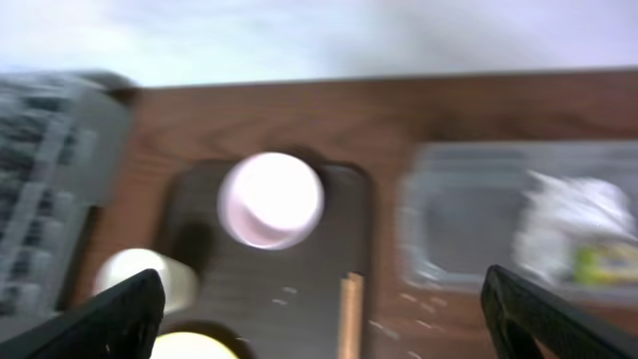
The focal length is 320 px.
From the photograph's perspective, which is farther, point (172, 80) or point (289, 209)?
point (172, 80)

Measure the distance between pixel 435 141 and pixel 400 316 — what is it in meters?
0.228

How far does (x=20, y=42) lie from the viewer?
475 mm

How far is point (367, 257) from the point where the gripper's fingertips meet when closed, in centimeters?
31.3

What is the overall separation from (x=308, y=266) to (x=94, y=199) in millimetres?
336

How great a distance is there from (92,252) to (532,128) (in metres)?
0.635

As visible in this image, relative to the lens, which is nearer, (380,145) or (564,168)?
(564,168)

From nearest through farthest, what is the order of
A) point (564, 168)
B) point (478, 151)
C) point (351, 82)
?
point (564, 168) < point (478, 151) < point (351, 82)

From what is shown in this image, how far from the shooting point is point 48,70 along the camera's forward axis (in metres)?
0.534

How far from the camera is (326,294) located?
38.9cm

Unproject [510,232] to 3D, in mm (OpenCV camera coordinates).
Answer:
(227, 64, 374)

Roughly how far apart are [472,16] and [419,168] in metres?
0.188

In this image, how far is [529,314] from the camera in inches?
2.94

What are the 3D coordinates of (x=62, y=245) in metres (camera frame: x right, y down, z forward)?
(-0.340, 0.091, 0.429)

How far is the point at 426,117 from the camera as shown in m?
0.449

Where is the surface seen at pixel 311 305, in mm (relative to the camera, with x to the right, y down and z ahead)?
(-6, 153, 388)

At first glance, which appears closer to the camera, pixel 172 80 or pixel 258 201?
pixel 258 201

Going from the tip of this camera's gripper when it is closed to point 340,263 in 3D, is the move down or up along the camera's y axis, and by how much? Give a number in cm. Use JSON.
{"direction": "down", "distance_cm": 7.1}

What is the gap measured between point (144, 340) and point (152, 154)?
0.482m

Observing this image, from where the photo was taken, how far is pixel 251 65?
48.4 cm

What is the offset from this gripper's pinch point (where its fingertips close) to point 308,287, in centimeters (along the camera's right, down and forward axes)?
(-0.9, 9.9, 30.1)

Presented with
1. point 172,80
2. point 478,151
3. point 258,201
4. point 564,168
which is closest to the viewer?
point 564,168

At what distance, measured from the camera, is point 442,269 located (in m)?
0.375

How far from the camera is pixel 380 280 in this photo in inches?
15.18

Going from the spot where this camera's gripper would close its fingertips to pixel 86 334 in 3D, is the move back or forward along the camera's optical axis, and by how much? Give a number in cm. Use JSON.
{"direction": "back", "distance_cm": 2.9}

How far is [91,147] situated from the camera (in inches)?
18.47

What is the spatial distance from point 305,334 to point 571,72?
1.603 feet
